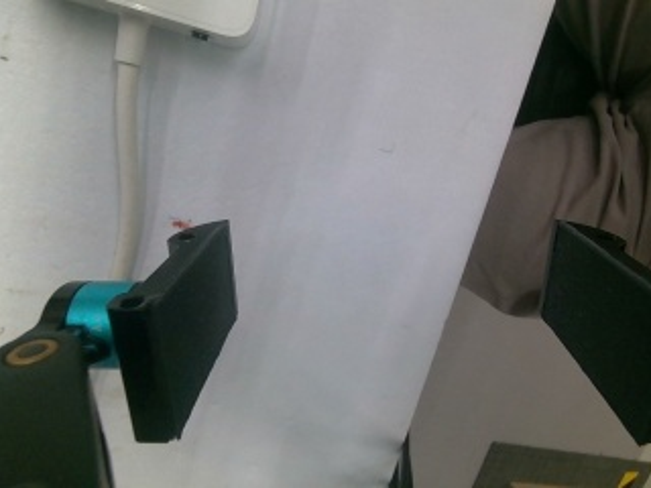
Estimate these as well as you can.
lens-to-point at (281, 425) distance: 24.8 centimeters.
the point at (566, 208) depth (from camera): 36.7 centimeters.
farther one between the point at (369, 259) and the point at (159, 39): The point at (369, 259).
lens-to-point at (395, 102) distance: 20.6 centimeters.
